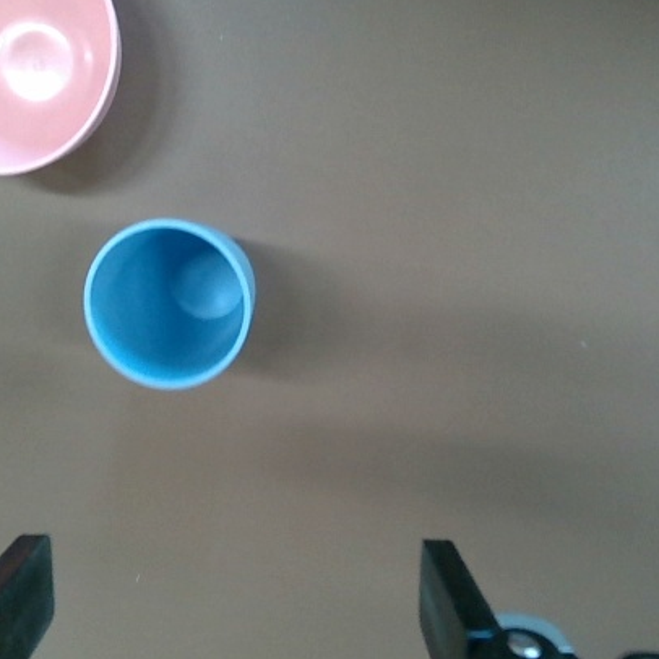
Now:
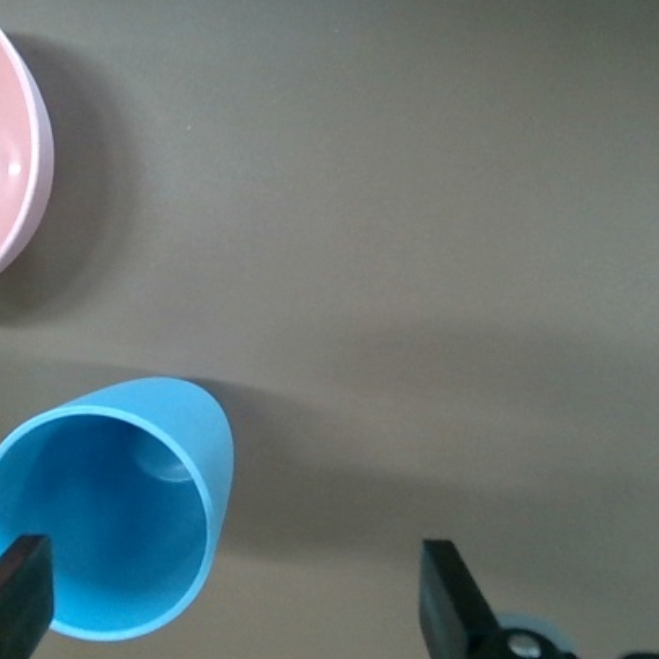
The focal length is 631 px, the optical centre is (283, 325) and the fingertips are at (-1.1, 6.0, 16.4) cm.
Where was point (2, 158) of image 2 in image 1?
[79, 58]
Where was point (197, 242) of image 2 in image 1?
[227, 130]
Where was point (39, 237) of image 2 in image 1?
[105, 122]
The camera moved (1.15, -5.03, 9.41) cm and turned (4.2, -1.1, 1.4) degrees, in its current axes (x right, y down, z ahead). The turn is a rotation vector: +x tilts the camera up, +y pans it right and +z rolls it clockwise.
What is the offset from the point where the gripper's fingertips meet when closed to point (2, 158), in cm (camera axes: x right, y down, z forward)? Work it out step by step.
Same point in image 1: (79, 58)
Lens distortion: small
Without the rotation = (79, 58) rotated by (-4.2, 1.1, -1.4) degrees = (92, 117)
Parallax in x = 92 - 2 = 90 px
Pixels from centre = 92 - 283 = -191 px
Depth = (focal length * move right - pixels from centre * move ahead) / parallax = (631 * 1.15 - (-191) * 9.41) / 90 = (725.65 - (-1797.31)) / 90 = 2522.96 / 90 = 28.0 cm
Right of the camera = (x - centre x) * depth / focal length = (2 - 283) * 28.0 / 631 = -12.5 cm
Down from the camera = (y - centre y) * depth / focal length = (158 - 325) * 28.0 / 631 = -7.4 cm
Offset = (right, down, depth) - fingertips = (-12.5, -7.4, 28.0) - (-1.1, 6.0, 16.4) = (-11.4, -13.4, 11.6) cm
If I closed now, would that point be between the fingertips? no
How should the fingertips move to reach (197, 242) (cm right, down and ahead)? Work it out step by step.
Same point in image 1: (227, 130)
Lens distortion: small
Without the rotation = (227, 130) rotated by (-4.2, 1.1, -1.4) degrees = (236, 181)
Parallax in y = 181 - 242 = -61 px
Pixels from centre = 181 - 325 = -144 px
Depth = (focal length * move down - pixels from centre * move ahead) / parallax = (631 * (-5.03) - (-144) * 9.41) / (-61) = (-3173.93 - (-1355.04)) / (-61) = -1818.89 / (-61) = 29.8 cm
Right of the camera = (x - centre x) * depth / focal length = (197 - 283) * 29.8 / 631 = -4.1 cm
Down from the camera = (y - centre y) * depth / focal length = (242 - 325) * 29.8 / 631 = -3.9 cm
Offset = (right, down, depth) - fingertips = (-4.1, -3.9, 29.8) - (-1.1, 6.0, 16.4) = (-3.0, -9.9, 13.4) cm
If I closed now, would that point be between the fingertips? no
